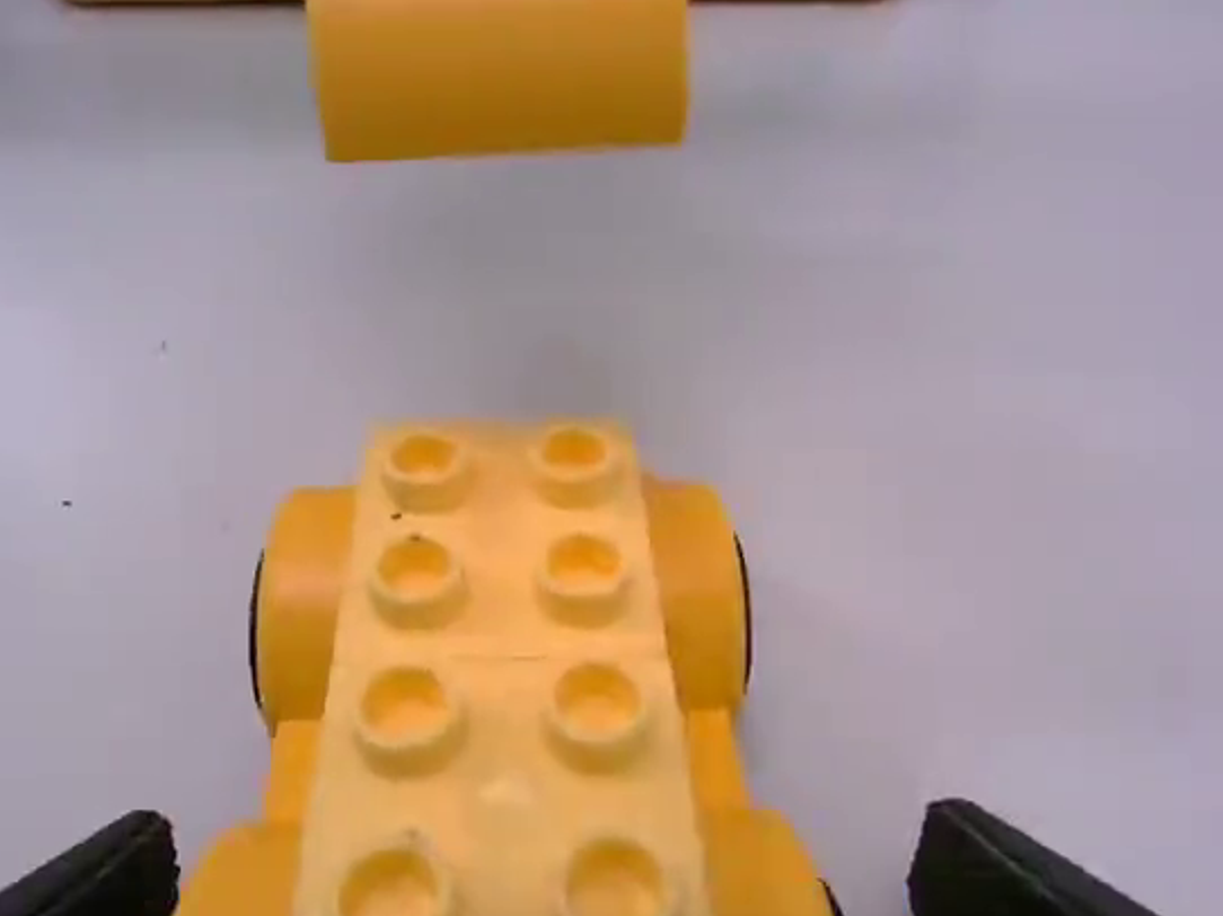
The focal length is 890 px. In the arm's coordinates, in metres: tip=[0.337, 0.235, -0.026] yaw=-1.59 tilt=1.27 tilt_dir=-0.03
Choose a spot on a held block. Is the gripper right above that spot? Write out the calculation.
Held block: at (504, 826)
Spot straight below the gripper: (550, 856)
Offset right in the picture: about -0.005 m
Offset up in the picture: about -0.010 m (measured in the arm's xy plane; from this camera angle, the point appears above the landing spot)
Picture right, in the arm's axes = (cos(yaw), sin(yaw)) = (cos(-1.59), sin(-1.59)) = (-0.019, -1.000)
Picture up, in the arm's axes = (-sin(yaw), cos(yaw)) = (1.000, -0.019)
Move = offset right * picture right + offset up * picture up = -0.005 * (-0.019, -1.000) + (-0.010) * (1.000, -0.019) = (-0.010, 0.005) m
New position = tip + move = (0.337, 0.235) + (-0.010, 0.005) = (0.327, 0.240) m
Distance to move = sqrt((-0.010)^2 + 0.005^2) = 0.011 m
Lined up (within 0.02 m)? 0.011 < 0.02, so yes
